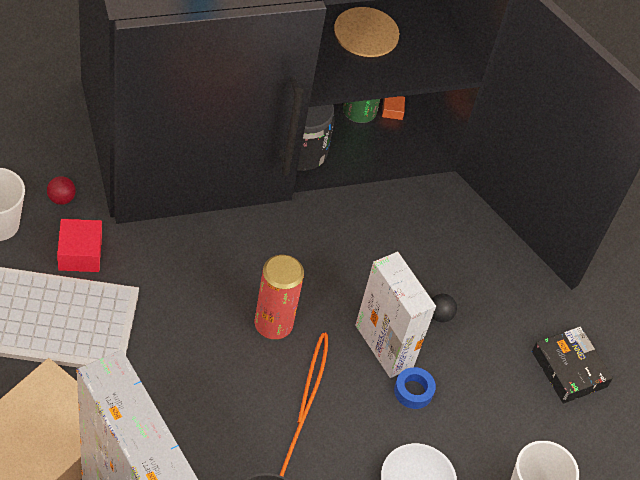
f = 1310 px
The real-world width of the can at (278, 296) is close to 0.05 m.
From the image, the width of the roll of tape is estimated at 0.05 m.
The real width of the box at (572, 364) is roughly 0.08 m.
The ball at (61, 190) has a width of 0.04 m.
